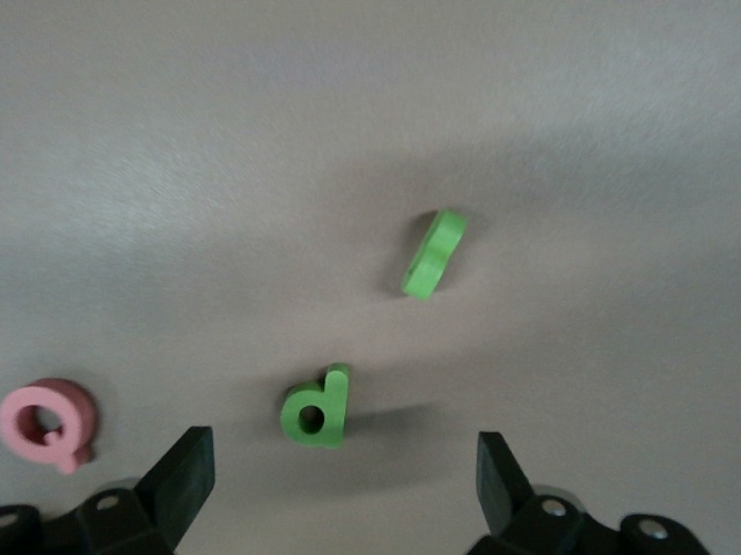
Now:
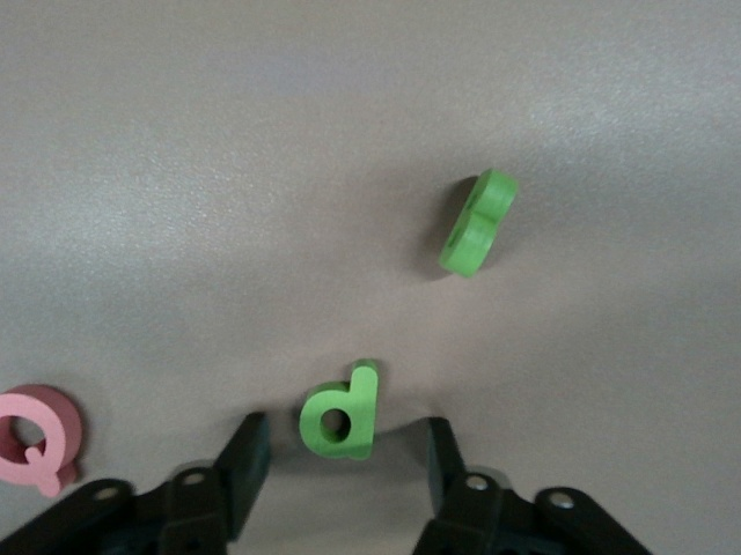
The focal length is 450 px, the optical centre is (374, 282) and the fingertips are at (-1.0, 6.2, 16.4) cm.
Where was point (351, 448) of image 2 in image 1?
[325, 438]
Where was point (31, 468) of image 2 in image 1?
[51, 450]
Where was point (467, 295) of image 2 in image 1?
[425, 311]
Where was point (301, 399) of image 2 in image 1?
[283, 396]
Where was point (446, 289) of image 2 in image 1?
[408, 306]
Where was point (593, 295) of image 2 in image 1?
[535, 313]
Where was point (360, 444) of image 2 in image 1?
[332, 436]
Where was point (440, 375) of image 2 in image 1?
[403, 378]
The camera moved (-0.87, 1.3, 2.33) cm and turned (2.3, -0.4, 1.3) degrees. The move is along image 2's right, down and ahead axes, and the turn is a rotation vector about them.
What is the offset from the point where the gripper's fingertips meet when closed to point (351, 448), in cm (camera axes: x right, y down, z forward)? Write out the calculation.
Match in image 1: (325, 438)
Lens distortion: small
Without the rotation = (325, 438) rotated by (-2.3, 0.4, -1.3) degrees = (331, 459)
Parallax in x = 331 - 351 = -20 px
Pixels from centre = 331 - 374 = -43 px
Depth = (focal length * move right - pixels from centre * move ahead) / parallax = (450 * (-0.87) - (-43) * 2.33) / (-20) = (-391.5 - (-100.19)) / (-20) = -291.31 / (-20) = 14.6 cm
Right of the camera = (x - centre x) * depth / focal length = (351 - 374) * 14.6 / 450 = -0.7 cm
Down from the camera = (y - centre y) * depth / focal length = (448 - 282) * 14.6 / 450 = 5.4 cm
From the fingertips = (right, down, depth) - fingertips = (-0.7, 5.4, 14.6) - (-1.0, 6.2, 16.4) = (0.3, -0.8, -1.8) cm
Between the fingers? yes
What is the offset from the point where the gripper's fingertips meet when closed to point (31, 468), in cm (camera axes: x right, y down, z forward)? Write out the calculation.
Match in image 1: (51, 450)
Lens distortion: small
Without the rotation = (51, 450) rotated by (-2.3, 0.4, -1.3) degrees = (55, 477)
Parallax in x = 55 - 31 = 24 px
Pixels from centre = 55 - 374 = -319 px
Depth = (focal length * move right - pixels from centre * move ahead) / parallax = (450 * (-0.87) - (-319) * 2.33) / 24 = (-391.5 - (-743.27)) / 24 = 351.77 / 24 = 14.7 cm
Right of the camera = (x - centre x) * depth / focal length = (31 - 374) * 14.7 / 450 = -11.2 cm
Down from the camera = (y - centre y) * depth / focal length = (468 - 282) * 14.7 / 450 = 6.1 cm
From the fingertips = (right, down, depth) - fingertips = (-11.2, 6.1, 14.7) - (-1.0, 6.2, 16.4) = (-10.2, -0.1, -1.7) cm
Between the fingers? no
